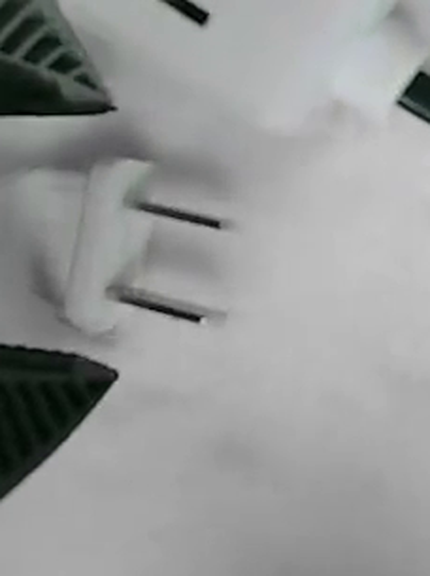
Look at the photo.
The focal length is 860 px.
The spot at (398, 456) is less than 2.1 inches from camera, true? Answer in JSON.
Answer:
{"result": false}
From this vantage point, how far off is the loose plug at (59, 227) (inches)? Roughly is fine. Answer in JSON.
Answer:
{"result_in": 5}
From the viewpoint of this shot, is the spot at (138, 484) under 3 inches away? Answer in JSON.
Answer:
{"result": false}
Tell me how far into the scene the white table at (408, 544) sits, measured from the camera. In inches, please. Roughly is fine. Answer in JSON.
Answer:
{"result_in": 5}
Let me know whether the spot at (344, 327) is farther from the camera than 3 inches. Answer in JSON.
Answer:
{"result": true}
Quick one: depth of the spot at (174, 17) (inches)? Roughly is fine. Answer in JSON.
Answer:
{"result_in": 4}
